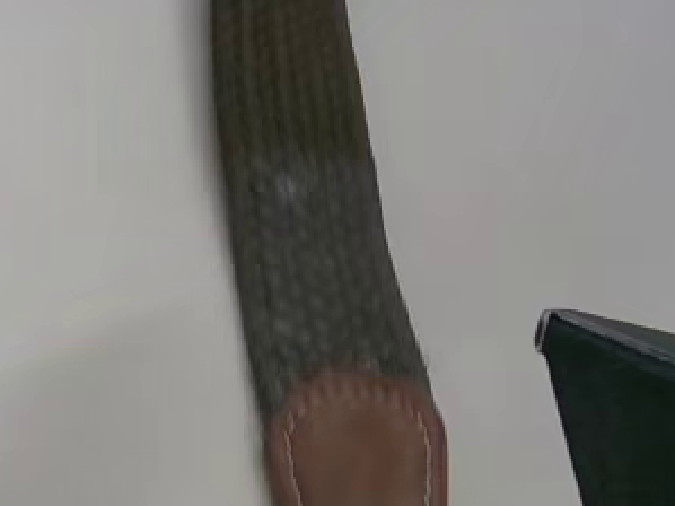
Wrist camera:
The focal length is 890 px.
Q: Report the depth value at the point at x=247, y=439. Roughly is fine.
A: ~16 cm
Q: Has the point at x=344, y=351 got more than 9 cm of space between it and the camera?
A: yes
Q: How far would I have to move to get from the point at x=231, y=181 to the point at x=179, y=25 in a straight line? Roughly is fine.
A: ~5 cm
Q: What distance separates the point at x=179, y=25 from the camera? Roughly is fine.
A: ~20 cm
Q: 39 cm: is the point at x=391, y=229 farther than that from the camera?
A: no
